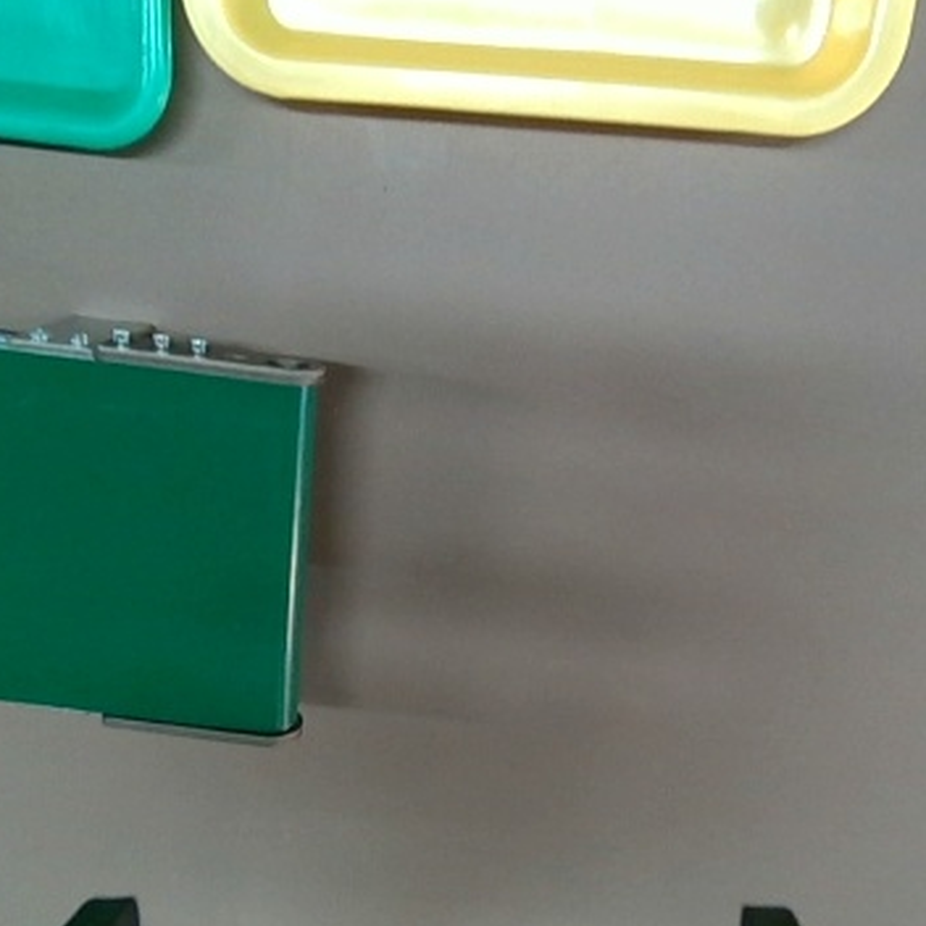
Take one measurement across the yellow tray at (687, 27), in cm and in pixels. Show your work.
Physical size ≈ 26.0 cm
Opposite edges: (195, 30), (908, 30)
Size in pixels = 908 − 195 = 713 px
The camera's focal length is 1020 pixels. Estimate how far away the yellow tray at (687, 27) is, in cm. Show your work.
Depth = focal length × physical size ÷ size in pixels = 1020 × 26.0 ÷ 713 = 37.2 cm
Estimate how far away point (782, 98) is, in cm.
37.9
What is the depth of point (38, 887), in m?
0.549
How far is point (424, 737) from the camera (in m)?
0.509
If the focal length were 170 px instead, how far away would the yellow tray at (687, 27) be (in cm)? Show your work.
Depth = focal length × physical size ÷ size in pixels = 170 × 26.0 ÷ 713 = 6.2 cm
